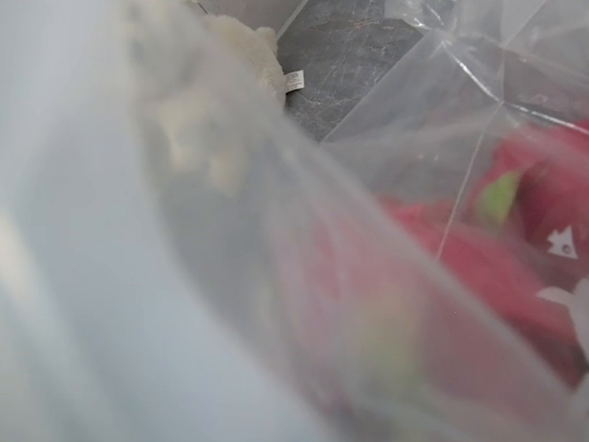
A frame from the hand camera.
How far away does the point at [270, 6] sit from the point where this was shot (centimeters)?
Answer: The camera is 55.1 cm from the point at [270, 6].
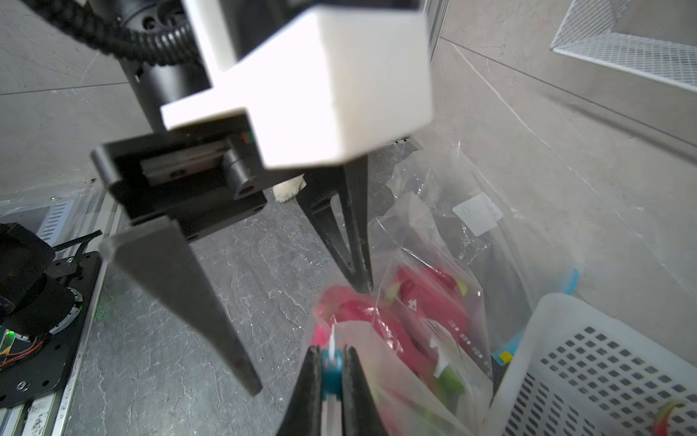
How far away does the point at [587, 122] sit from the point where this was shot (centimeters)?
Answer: The camera is 35.9 cm from the point at [587, 122].
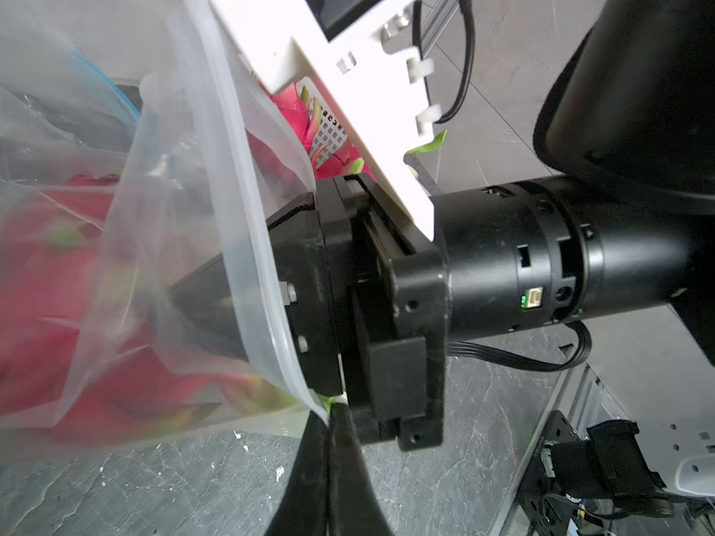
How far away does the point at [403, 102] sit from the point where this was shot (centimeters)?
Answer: The camera is 9.6 cm from the point at [403, 102].
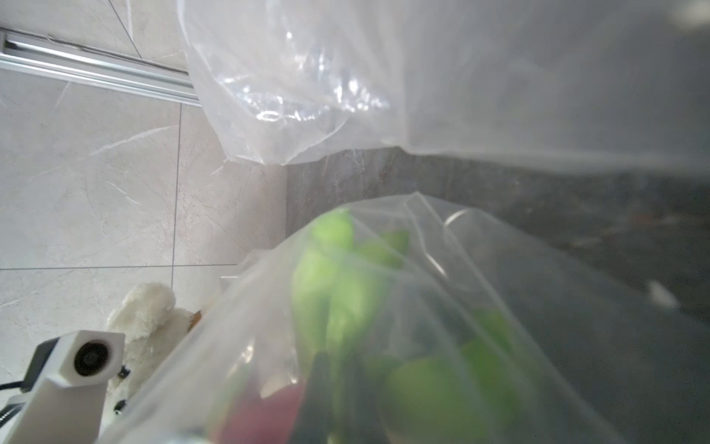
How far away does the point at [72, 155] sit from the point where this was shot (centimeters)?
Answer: The camera is 37.8 cm from the point at [72, 155].
